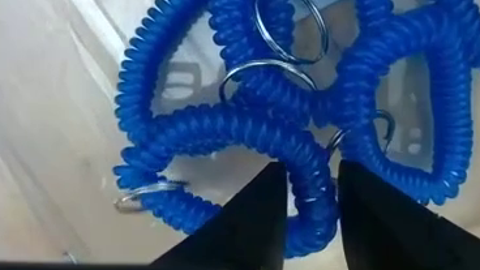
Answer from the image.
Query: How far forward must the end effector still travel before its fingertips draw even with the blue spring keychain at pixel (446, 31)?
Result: roughly 0.9 cm
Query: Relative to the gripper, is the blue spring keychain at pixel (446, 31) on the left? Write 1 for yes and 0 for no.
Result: 0
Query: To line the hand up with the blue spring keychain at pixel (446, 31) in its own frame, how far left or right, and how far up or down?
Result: right by 3.6 cm / up by 3.8 cm
